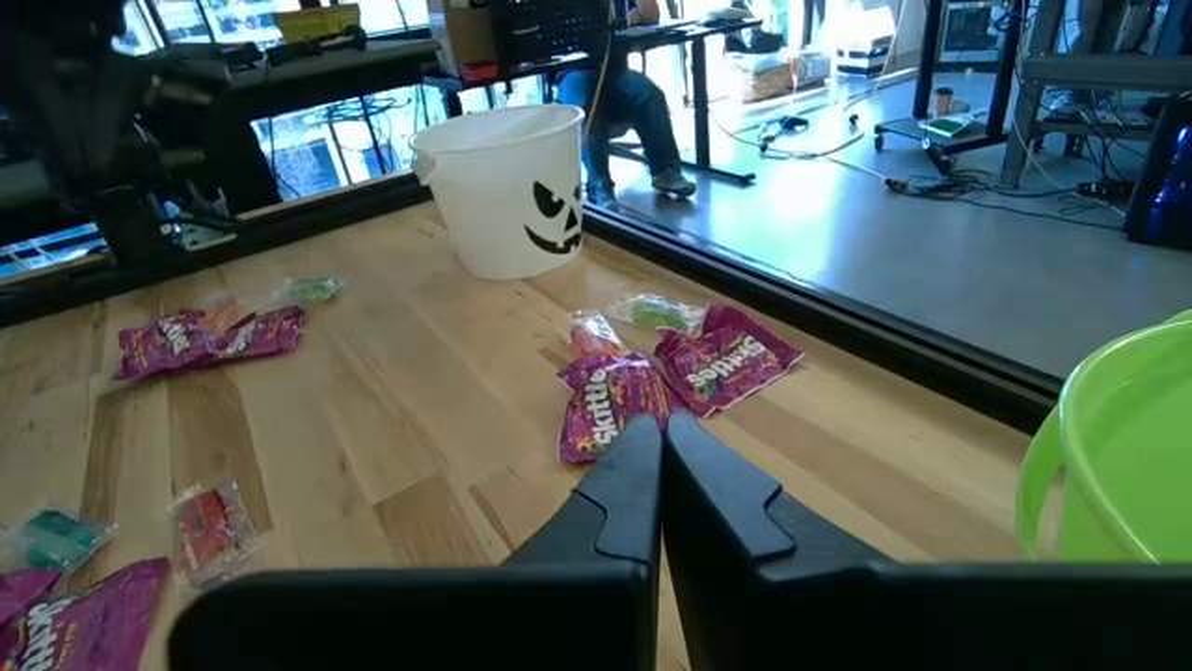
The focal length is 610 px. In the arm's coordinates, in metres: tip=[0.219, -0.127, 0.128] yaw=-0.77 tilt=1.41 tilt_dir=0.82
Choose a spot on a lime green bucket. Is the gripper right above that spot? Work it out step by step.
Lime green bucket: pixel (1118, 448)
Where the gripper would land: below the image
Error right in the image ~ 0.127 m
Error up in the image ~ 0.044 m
Image right, in the arm's axes = (cos(yaw), sin(yaw)) = (cos(-0.77), sin(-0.77)) = (0.718, -0.696)
Image up, in the arm's axes = (-sin(yaw), cos(yaw)) = (0.696, 0.718)
Move = error right * image right + error up * image up = 0.127 * (0.718, -0.696) + 0.044 * (0.696, 0.718) = (0.122, -0.057) m
Goal = tip + move = (0.219, -0.127) + (0.122, -0.057) = (0.341, -0.184) m
Length of the move = sqrt(0.122**2 + (-0.057)**2) = 0.135 m
Lined up (within 0.02 m)? 0.135 >= 0.02, so no
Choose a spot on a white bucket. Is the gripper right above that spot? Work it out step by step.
White bucket: pixel (503, 187)
Where the gripper would land: below the image
Error right in the image ~ -0.093 m
Error up in the image ~ 0.375 m
Image right, in the arm's axes = (cos(yaw), sin(yaw)) = (cos(-0.77), sin(-0.77)) = (0.718, -0.696)
Image up, in the arm's axes = (-sin(yaw), cos(yaw)) = (0.696, 0.718)
Move = error right * image right + error up * image up = -0.093 * (0.718, -0.696) + 0.375 * (0.696, 0.718) = (0.194, 0.334) m
Goal = tip + move = (0.219, -0.127) + (0.194, 0.334) = (0.413, 0.207) m
Length of the move = sqrt(0.194**2 + 0.334**2) = 0.386 m
Lined up (within 0.02 m)? 0.386 >= 0.02, so no
